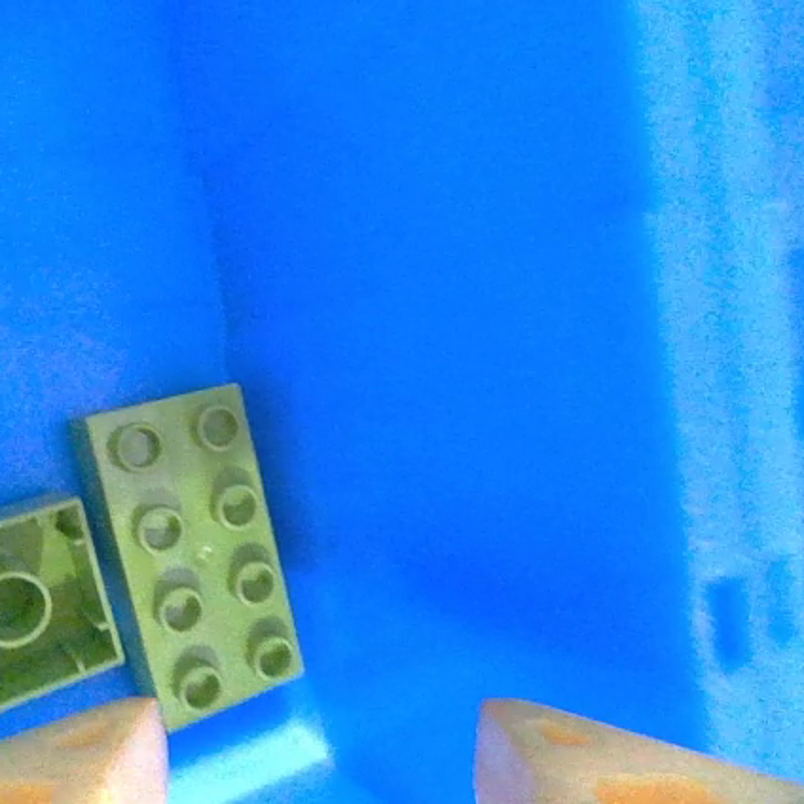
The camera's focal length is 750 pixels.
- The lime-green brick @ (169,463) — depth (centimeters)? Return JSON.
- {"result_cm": 14.4}
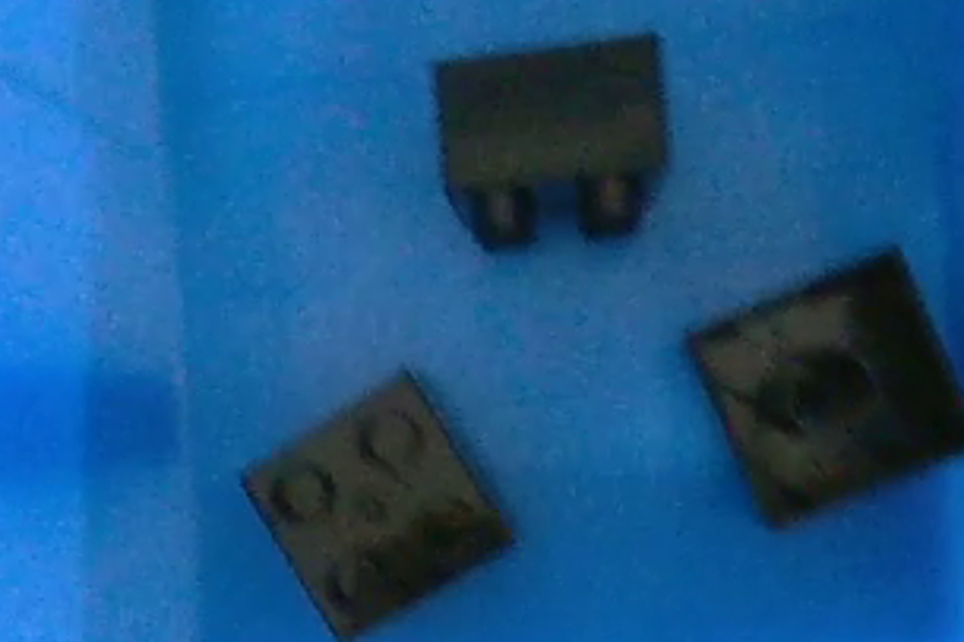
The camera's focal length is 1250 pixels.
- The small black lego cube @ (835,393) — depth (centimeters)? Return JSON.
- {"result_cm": 17.6}
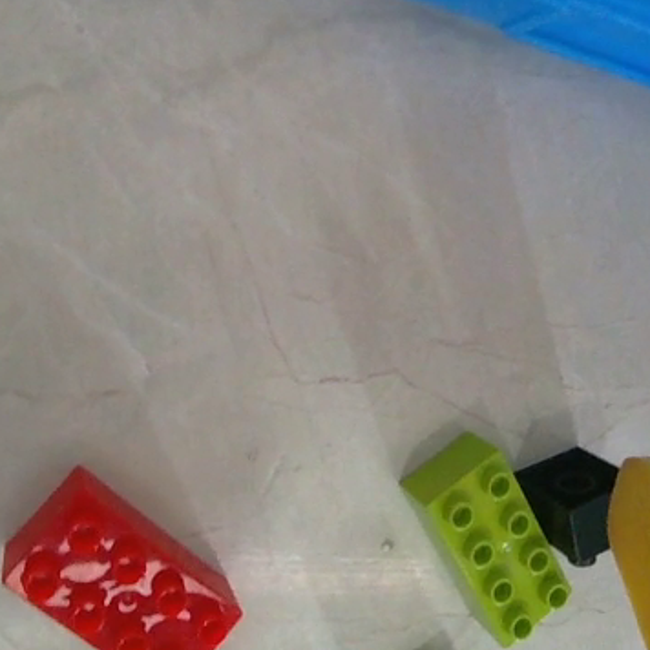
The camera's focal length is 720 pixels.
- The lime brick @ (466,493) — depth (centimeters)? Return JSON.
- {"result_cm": 23.0}
